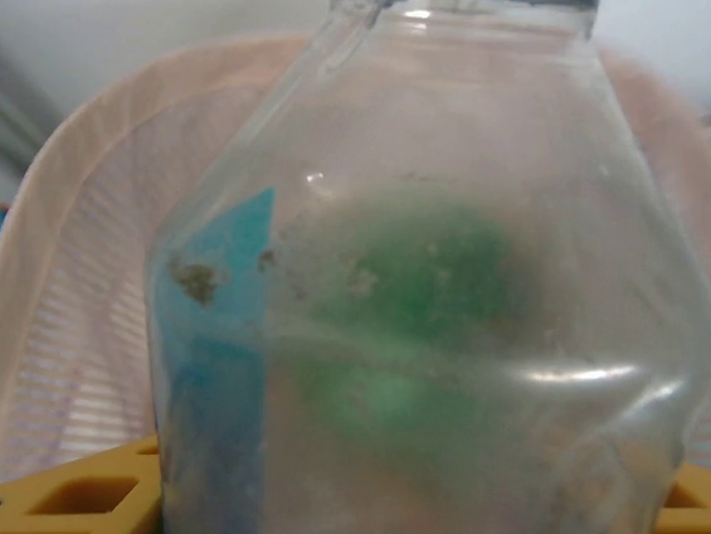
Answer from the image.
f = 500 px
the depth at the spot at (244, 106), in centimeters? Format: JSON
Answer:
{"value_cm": 21}
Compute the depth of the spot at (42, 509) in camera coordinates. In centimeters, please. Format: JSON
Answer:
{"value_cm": 6}
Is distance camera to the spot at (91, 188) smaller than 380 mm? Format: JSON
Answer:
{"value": true}
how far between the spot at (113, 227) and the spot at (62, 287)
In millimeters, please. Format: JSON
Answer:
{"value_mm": 35}
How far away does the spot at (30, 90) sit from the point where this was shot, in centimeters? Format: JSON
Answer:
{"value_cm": 44}
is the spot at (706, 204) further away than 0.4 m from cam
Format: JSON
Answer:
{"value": false}
